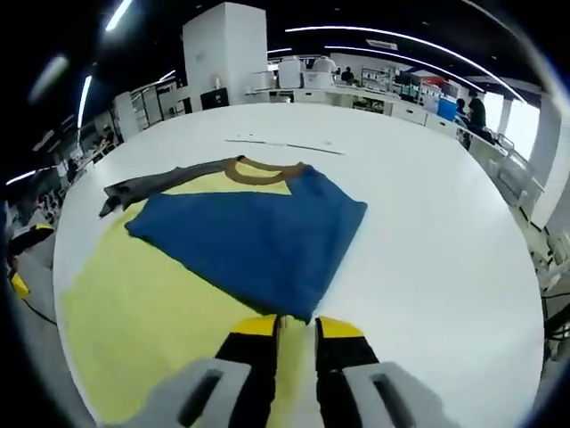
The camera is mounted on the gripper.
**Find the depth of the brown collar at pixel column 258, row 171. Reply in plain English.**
Roughly 10.9 inches from the viewpoint.

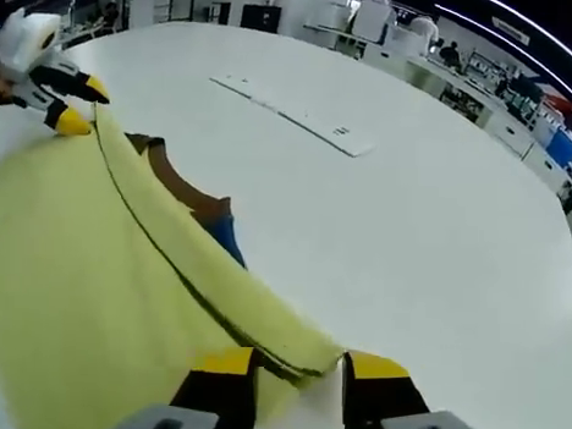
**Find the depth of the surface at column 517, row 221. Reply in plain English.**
Roughly 10.5 inches from the viewpoint.

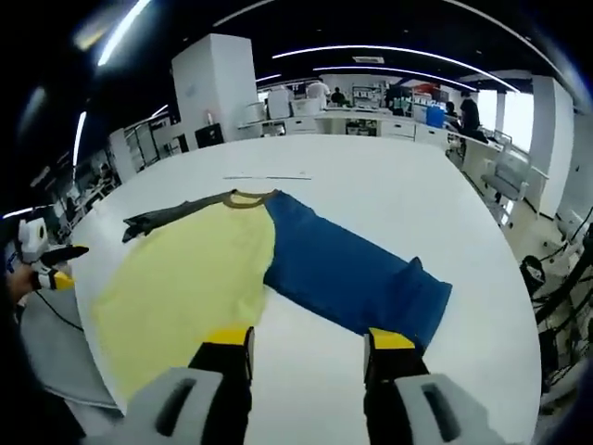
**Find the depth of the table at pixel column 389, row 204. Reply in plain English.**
Roughly 13.6 inches from the viewpoint.

